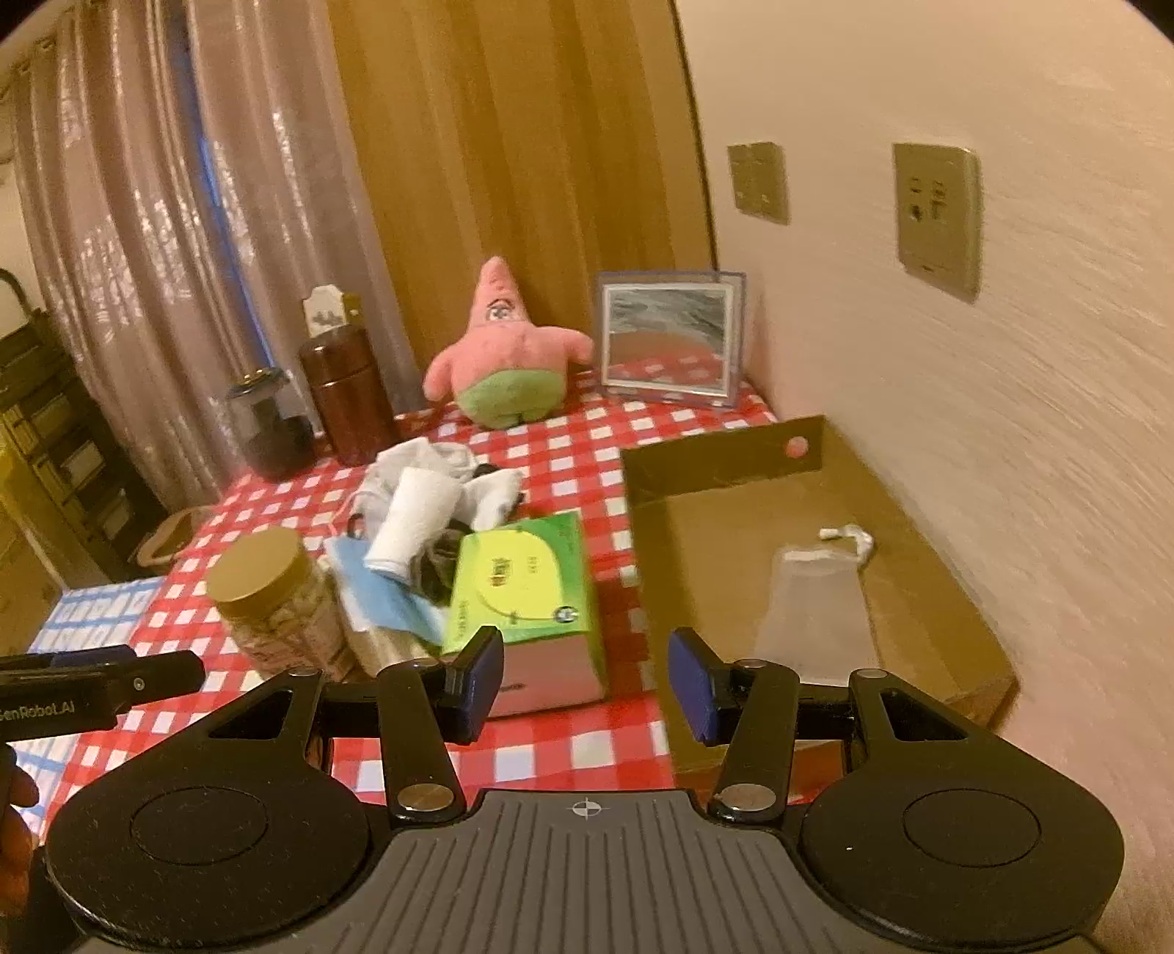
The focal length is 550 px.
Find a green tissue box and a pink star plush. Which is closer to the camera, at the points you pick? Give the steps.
Green tissue box: at (529, 595), depth ≈ 35.7 cm
Pink star plush: at (507, 353), depth ≈ 70.3 cm
Depths: 35.7 < 70.3
Closer: green tissue box
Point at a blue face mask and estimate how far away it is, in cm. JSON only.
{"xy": [375, 595], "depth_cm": 40.1}
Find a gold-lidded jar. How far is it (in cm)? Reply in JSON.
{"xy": [279, 602], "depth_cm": 35.5}
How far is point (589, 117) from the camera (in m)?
0.65
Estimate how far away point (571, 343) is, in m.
0.75
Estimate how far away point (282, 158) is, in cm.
125.9
